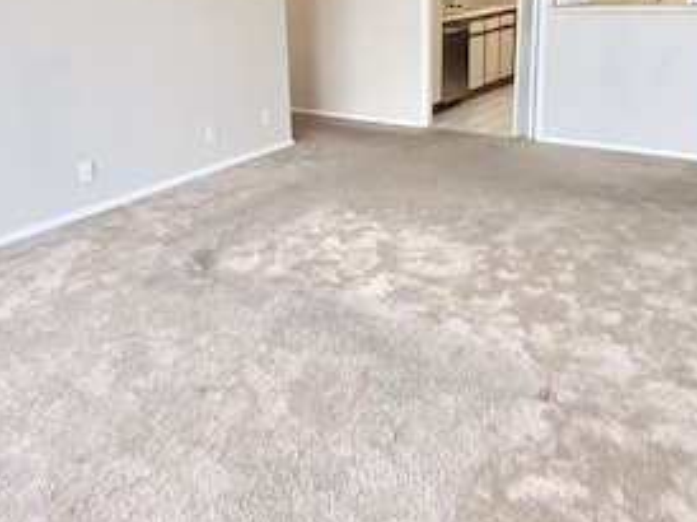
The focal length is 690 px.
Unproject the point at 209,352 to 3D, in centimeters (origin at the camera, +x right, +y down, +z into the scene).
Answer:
(-51, 30, 253)

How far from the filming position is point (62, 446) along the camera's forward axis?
2.08 m

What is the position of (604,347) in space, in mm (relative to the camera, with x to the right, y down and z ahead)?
(852, 259, 2570)

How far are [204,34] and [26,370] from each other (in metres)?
2.61

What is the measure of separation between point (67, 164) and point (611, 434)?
9.58 ft

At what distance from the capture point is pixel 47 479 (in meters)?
1.96

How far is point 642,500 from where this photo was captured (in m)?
1.93

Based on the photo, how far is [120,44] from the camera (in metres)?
3.73

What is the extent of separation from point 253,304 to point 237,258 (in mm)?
486

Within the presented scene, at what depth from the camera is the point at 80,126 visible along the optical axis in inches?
144

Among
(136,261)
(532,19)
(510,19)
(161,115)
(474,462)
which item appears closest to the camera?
(474,462)

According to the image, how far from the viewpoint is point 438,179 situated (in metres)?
4.35

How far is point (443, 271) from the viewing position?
10.3 ft

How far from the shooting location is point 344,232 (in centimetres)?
356

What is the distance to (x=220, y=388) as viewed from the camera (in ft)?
7.68

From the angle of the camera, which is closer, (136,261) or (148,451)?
(148,451)

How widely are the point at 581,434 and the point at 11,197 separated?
2.84 m

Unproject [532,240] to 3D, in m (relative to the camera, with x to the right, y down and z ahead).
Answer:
(0.85, -0.13, 3.43)

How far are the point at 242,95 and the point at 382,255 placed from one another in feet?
6.62

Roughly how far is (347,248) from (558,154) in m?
2.19

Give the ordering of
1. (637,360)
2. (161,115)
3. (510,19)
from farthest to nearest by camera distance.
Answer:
1. (510,19)
2. (161,115)
3. (637,360)

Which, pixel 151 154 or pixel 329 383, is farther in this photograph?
pixel 151 154

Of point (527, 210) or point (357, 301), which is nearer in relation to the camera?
point (357, 301)
